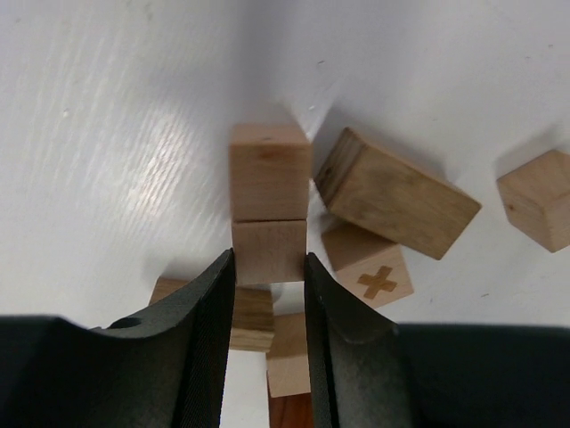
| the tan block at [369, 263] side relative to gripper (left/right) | right |
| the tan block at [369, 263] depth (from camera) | 0.15 m |
